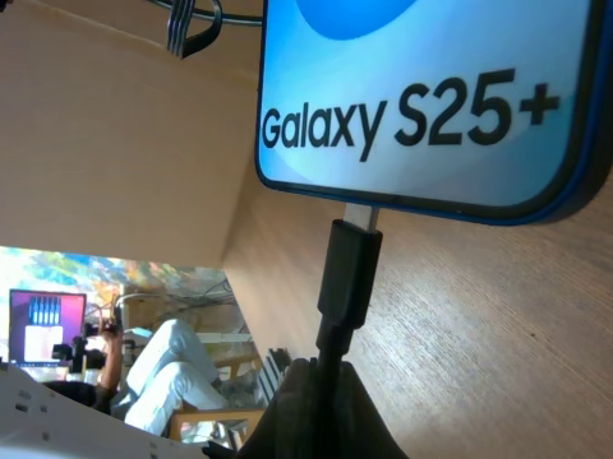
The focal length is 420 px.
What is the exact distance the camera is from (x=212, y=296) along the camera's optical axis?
2767 mm

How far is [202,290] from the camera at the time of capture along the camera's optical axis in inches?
109.08

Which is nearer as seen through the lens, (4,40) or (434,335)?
(434,335)

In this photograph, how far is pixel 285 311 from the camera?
0.60 meters

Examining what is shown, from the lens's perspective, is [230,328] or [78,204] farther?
[230,328]

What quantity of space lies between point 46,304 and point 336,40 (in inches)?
110.10

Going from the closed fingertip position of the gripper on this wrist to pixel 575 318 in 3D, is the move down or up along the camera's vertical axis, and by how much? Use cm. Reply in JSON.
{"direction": "down", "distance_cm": 2.1}

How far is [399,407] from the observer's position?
0.37m

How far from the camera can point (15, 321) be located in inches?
92.16

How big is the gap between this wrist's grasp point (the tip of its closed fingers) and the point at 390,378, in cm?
32.2

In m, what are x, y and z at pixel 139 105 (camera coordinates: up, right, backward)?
(0.214, -0.284, -0.723)

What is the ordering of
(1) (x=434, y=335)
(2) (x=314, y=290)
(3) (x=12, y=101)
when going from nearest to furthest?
(1) (x=434, y=335)
(2) (x=314, y=290)
(3) (x=12, y=101)

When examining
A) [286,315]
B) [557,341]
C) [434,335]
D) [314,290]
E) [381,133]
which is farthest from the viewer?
[286,315]

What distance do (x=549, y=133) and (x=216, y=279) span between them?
2.86 metres

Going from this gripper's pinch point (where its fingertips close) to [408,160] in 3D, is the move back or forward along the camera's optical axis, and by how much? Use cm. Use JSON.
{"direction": "back", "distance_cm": 3.3}

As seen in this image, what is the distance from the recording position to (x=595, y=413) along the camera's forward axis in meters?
0.23

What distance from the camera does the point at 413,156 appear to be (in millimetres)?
60

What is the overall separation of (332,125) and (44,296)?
2792mm

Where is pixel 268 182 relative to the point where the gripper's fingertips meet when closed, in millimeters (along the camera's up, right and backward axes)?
(45, -14, 0)

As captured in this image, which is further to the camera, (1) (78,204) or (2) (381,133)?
(1) (78,204)

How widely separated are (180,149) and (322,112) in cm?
75.1

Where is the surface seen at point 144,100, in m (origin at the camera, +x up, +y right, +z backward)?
(0.222, -0.275, -0.723)

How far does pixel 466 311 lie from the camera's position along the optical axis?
1.053 feet

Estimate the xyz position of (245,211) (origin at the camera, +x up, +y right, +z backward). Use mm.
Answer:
(36, -115, -807)

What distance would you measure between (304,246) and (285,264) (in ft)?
0.20

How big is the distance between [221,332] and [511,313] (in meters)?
2.47

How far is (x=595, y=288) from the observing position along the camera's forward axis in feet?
0.78
